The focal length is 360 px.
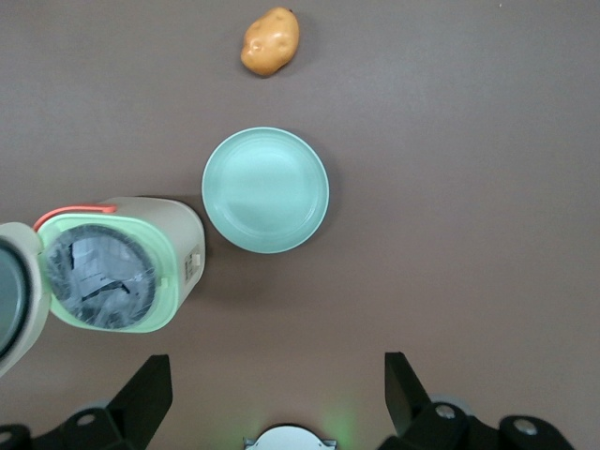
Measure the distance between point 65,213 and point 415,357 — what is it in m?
0.605

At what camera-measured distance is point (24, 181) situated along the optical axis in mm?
608

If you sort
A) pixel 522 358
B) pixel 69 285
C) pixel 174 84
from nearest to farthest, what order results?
pixel 69 285
pixel 174 84
pixel 522 358

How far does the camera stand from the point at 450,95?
0.537m

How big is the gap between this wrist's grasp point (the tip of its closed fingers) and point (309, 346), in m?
0.538

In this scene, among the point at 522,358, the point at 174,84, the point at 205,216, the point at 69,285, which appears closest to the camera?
the point at 69,285

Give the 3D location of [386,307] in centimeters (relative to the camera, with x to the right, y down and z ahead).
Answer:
(14.5, 14.3, 63.5)

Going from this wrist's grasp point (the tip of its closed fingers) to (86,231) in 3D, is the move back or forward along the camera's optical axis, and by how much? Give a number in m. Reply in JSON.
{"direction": "forward", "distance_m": 0.287}

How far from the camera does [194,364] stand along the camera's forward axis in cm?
68.9

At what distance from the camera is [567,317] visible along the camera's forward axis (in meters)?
0.623

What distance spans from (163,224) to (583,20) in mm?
643

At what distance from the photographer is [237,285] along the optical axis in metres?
0.639

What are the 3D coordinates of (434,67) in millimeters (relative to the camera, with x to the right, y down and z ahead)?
(192, -232, 528)

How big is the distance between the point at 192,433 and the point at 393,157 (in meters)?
0.670

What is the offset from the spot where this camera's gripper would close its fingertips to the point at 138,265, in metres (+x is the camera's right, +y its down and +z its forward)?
(-0.196, -0.003, 0.292)

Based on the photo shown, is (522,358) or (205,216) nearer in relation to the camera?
(205,216)

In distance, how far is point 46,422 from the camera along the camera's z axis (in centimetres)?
74.8

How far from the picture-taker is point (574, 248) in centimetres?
59.0

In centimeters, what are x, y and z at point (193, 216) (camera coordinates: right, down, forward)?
(-17.4, -1.5, 57.0)

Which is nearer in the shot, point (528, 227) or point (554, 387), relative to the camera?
point (528, 227)

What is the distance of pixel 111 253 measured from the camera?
0.445 m

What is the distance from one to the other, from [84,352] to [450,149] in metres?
0.759

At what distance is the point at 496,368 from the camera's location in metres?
0.658

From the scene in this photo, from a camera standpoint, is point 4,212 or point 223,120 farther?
point 4,212

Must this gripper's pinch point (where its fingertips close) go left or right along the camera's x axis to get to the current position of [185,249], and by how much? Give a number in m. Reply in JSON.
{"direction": "left", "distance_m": 0.154}

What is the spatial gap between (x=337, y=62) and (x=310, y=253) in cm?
30.4

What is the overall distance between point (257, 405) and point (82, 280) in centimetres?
42.4
